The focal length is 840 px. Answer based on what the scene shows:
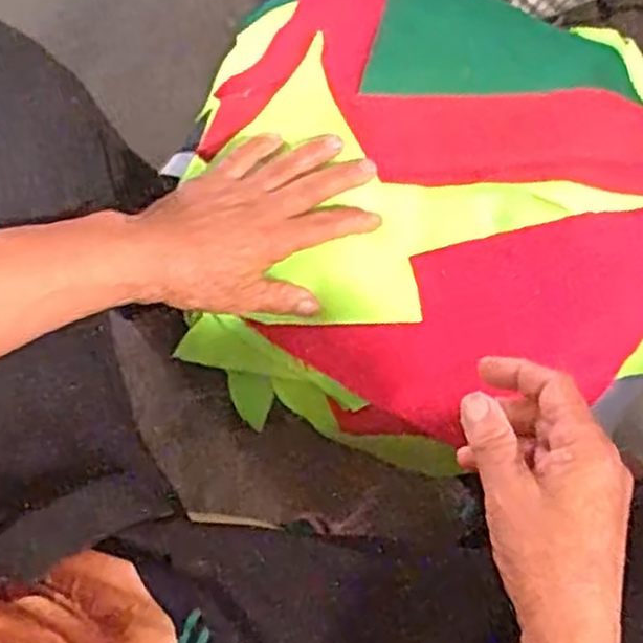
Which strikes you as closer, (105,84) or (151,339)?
(151,339)

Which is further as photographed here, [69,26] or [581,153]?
[69,26]

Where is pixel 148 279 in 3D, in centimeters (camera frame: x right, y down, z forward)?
(-9.5, -2.3, 46.6)

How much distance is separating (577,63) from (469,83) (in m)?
0.079

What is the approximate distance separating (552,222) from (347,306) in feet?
0.464

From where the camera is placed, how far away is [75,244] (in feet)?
1.455

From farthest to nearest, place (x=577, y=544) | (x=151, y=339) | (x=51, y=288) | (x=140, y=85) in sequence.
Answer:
1. (x=140, y=85)
2. (x=151, y=339)
3. (x=51, y=288)
4. (x=577, y=544)

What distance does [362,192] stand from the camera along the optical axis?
1.781 feet

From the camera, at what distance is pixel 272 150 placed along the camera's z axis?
54.9cm

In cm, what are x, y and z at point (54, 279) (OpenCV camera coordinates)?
(-13.5, -2.1, 43.0)

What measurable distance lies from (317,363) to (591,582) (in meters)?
0.248

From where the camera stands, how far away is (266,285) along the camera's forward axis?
1.690 feet

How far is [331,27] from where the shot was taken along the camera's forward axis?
56.4cm

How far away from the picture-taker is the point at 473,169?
54.3 cm

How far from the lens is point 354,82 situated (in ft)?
1.810

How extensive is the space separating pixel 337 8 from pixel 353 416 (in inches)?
10.76

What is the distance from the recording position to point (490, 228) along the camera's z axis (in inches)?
21.21

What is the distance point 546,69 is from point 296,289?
0.758 feet

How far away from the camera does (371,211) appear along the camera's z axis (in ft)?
1.790

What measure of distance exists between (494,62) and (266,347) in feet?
0.815

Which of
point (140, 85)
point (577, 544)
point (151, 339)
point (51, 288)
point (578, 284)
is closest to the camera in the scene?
point (577, 544)

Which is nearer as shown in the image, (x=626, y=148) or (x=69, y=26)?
(x=626, y=148)

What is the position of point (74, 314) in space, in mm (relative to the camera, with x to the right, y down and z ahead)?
(-130, -3, 448)
